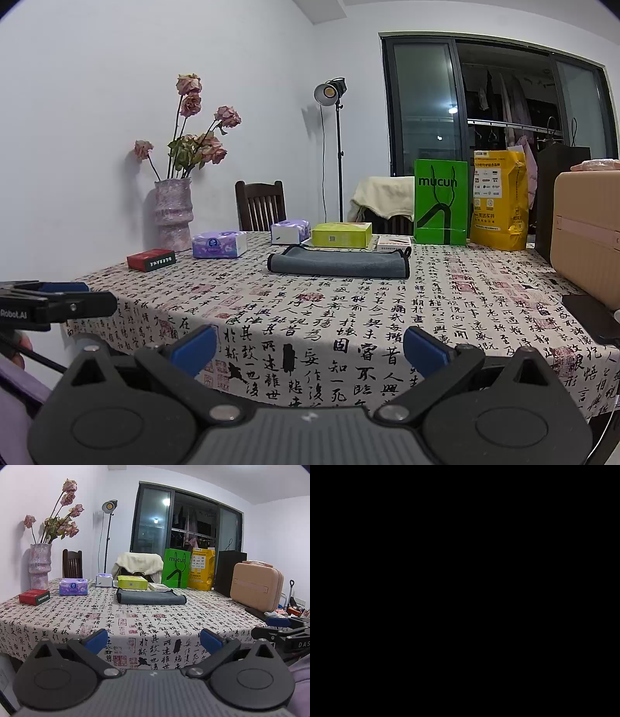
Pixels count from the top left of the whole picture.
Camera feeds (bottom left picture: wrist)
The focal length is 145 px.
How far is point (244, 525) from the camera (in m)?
2.501
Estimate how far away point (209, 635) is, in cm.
11.6
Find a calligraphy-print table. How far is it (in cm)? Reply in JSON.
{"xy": [155, 620], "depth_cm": 43.2}
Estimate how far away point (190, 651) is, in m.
0.371
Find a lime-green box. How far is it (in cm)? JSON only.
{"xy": [133, 582], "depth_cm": 81.2}
